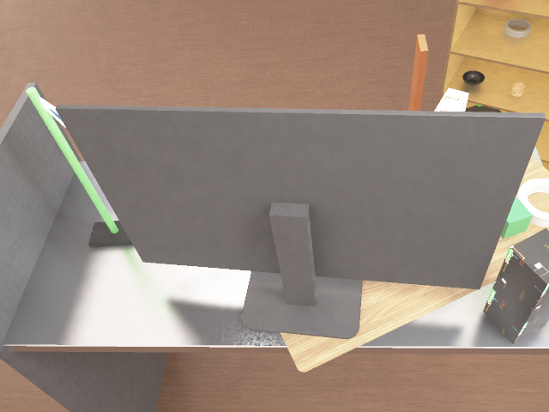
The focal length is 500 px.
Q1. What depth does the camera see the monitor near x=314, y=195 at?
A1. 73.4 cm

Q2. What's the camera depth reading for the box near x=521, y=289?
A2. 77.1 cm

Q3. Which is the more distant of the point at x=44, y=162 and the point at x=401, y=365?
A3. The point at x=401, y=365

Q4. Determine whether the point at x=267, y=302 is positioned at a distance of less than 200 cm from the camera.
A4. Yes

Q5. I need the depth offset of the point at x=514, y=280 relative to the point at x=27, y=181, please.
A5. -29.9 cm

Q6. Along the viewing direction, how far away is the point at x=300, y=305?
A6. 94.5 cm

